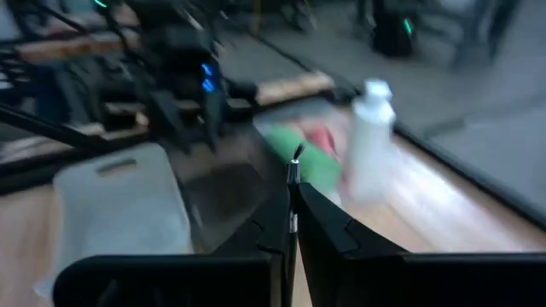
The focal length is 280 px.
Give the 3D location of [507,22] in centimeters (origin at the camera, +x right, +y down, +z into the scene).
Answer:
(239.9, -130.1, 279.3)

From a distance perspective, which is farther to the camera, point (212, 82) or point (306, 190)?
point (212, 82)

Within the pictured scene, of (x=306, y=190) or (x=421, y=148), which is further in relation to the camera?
(x=421, y=148)

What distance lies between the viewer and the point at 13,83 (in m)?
1.278

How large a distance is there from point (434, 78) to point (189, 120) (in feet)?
10.026

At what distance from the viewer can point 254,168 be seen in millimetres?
473

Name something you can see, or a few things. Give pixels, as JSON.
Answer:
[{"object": "thin brush", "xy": [293, 170]}]

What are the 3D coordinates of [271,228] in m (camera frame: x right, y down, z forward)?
(0.000, 0.020, 0.069)

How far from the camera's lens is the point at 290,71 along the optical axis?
9.823 feet

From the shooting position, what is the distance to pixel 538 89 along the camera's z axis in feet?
8.003

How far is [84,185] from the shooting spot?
381 mm

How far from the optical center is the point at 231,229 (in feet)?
1.229

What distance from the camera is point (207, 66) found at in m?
0.332

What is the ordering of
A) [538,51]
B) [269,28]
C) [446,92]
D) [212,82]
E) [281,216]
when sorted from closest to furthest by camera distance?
[281,216] < [212,82] < [446,92] < [538,51] < [269,28]

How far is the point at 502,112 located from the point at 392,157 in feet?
7.775

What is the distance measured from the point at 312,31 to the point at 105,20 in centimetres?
345.0

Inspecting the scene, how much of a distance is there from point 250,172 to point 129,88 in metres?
0.229

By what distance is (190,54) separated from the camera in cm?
31.2
